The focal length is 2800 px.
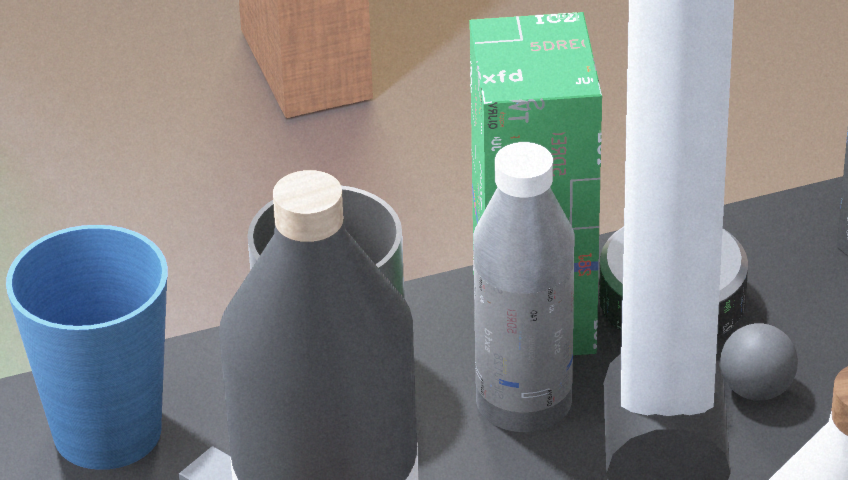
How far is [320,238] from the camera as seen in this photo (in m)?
1.217

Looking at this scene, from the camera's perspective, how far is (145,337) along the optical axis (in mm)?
1476

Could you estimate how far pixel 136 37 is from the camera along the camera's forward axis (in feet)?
11.065

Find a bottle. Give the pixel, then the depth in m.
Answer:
[318,352], 1.231 m

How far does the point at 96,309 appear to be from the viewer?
1.541m

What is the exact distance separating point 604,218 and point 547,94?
5.307 ft

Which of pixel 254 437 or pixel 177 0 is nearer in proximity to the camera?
pixel 254 437

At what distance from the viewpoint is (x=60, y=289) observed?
60.10 inches

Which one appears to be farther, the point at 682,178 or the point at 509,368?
the point at 509,368

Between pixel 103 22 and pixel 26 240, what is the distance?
41.5cm

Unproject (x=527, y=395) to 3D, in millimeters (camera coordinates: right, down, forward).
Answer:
(57, 85, 1529)

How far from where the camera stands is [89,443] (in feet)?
4.976

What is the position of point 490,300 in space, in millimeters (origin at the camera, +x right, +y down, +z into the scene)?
(36, 32, 1495)

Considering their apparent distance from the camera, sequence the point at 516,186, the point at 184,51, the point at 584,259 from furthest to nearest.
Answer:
1. the point at 184,51
2. the point at 584,259
3. the point at 516,186

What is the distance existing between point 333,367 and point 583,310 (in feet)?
1.192

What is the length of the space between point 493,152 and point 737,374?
18.7 centimetres

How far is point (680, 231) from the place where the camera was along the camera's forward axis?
4.253ft

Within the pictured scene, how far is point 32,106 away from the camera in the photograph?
3.271m
